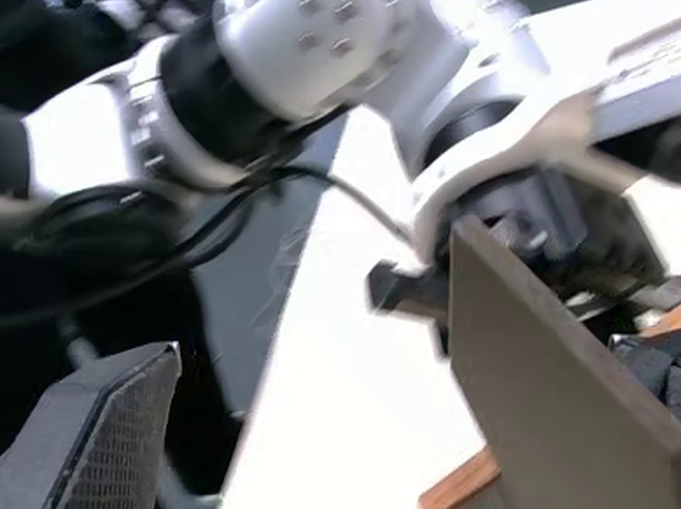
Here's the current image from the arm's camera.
For my depth test, please say which of the spot at (482, 210) and the spot at (212, 151) is the farther object. Answer in a sentence.
The spot at (212, 151) lies farther out.

Give the depth of the spot at (632, 146) relative to the camera. Tell me briefly.
Looks like 183mm.

Along the viewing direction, how far away is the spot at (477, 244)? Tell me briefly.
About 107mm.

Tell me the distance from the viewpoint to the spot at (414, 172). Answer in a sentence.
That's 256mm.

how far away is the spot at (415, 63) from the camera in this shot
Answer in a sentence.
Its depth is about 252mm.

